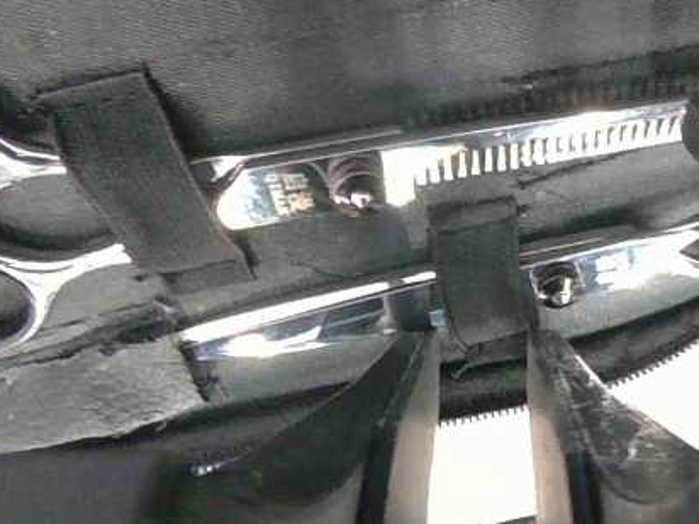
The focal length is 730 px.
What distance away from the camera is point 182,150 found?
0.379ft

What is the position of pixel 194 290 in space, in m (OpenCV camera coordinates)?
(-0.026, 0.005, 0.133)

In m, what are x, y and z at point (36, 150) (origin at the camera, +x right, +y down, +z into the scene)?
(-0.042, -0.015, 0.109)

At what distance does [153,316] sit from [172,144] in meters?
0.039

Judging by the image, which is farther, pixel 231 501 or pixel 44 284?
pixel 44 284

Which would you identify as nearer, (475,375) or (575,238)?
(575,238)

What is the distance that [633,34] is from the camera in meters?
0.107

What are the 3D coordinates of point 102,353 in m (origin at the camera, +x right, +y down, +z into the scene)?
(-0.042, 0.016, 0.139)

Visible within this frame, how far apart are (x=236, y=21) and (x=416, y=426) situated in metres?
0.059

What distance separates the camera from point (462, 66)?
0.359 ft

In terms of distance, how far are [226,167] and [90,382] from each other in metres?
0.053

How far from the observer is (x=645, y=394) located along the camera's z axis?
0.534ft

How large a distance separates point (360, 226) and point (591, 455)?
6.3 centimetres

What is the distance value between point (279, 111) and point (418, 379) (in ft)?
0.148

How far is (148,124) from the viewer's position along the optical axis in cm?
10.9

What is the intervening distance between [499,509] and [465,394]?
6.6cm

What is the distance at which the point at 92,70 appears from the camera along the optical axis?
0.350ft

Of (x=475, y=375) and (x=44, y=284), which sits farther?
(x=475, y=375)

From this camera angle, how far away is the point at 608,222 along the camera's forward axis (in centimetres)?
13.2

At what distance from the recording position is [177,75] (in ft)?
0.354

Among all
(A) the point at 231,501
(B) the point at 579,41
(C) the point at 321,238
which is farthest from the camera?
(C) the point at 321,238

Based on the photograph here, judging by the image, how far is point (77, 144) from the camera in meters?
0.109

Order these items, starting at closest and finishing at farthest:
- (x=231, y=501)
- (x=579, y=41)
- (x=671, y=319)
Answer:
1. (x=231, y=501)
2. (x=579, y=41)
3. (x=671, y=319)
